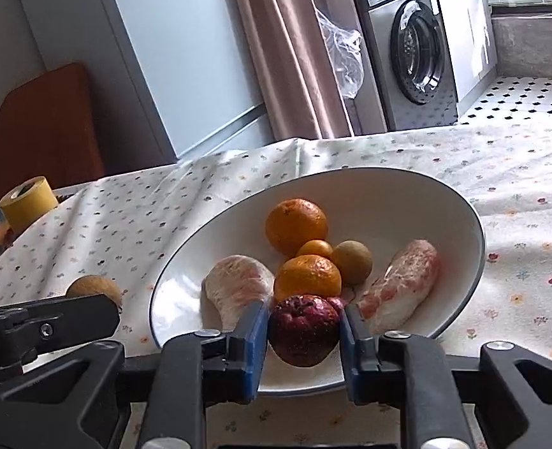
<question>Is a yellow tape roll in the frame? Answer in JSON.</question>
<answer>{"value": true}</answer>
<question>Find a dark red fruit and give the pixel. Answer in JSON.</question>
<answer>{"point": [303, 328]}</answer>
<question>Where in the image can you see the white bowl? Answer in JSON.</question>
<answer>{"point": [446, 217]}</answer>
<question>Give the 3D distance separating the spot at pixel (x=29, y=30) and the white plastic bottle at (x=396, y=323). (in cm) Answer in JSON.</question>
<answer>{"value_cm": null}</answer>
